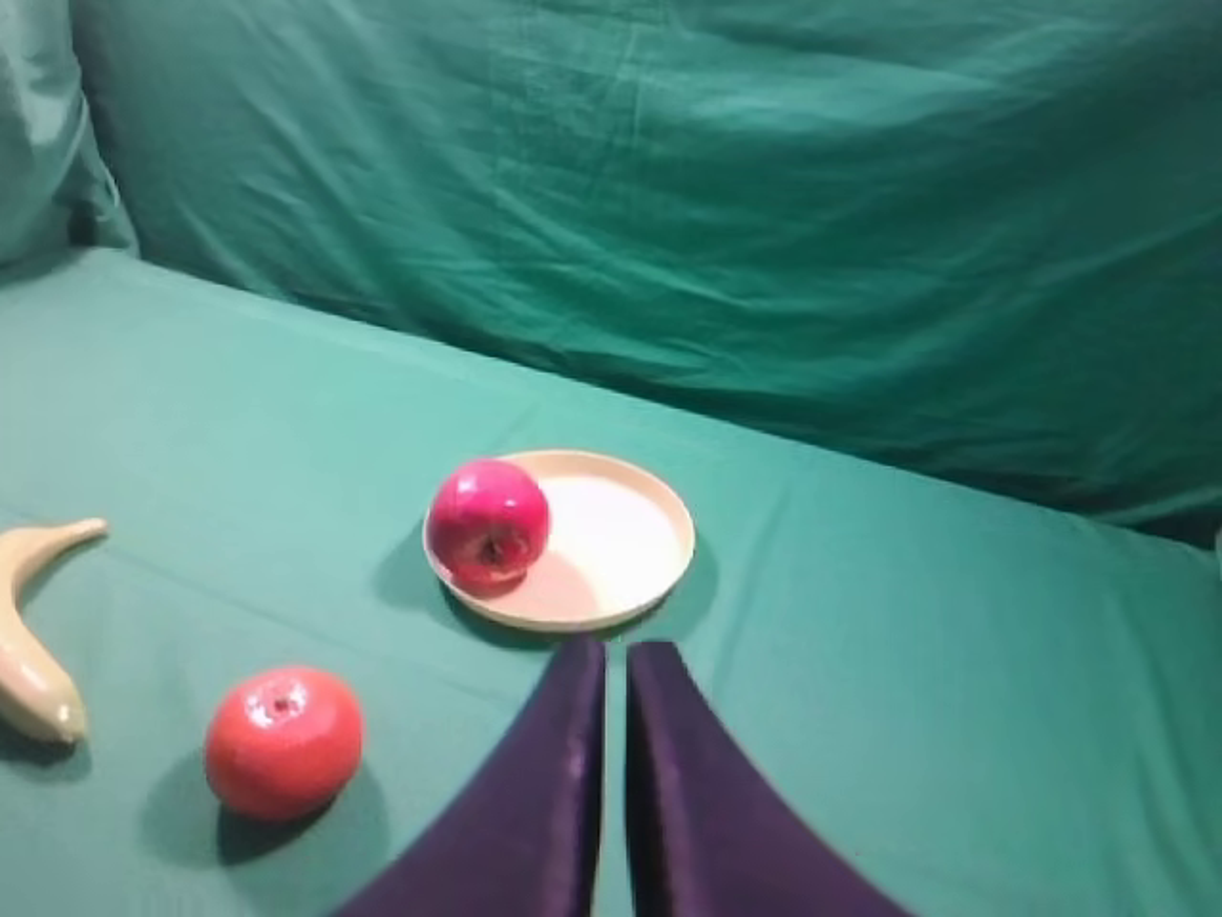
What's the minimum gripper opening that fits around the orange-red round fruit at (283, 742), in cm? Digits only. 5.9
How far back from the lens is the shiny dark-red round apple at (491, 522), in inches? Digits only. 22.4
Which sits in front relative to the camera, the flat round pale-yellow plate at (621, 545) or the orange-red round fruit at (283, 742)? orange-red round fruit
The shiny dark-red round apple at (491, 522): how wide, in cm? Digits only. 6.0
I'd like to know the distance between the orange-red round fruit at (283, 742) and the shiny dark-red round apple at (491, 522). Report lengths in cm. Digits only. 16.3
